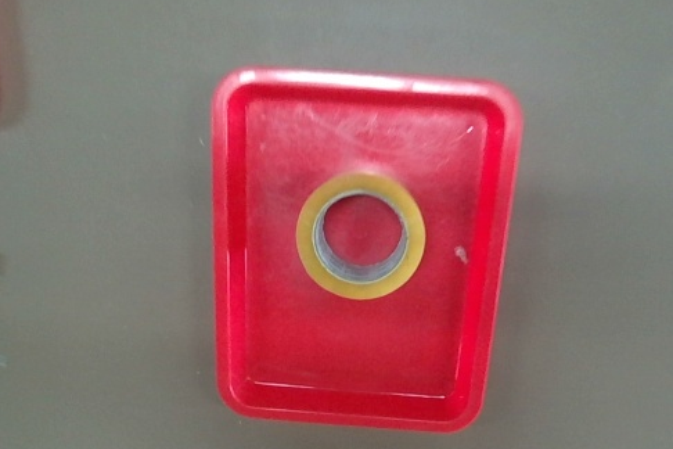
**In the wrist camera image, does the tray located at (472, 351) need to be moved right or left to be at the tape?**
Left.

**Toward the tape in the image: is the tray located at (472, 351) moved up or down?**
Up.

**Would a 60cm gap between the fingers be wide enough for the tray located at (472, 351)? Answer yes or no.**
Yes.

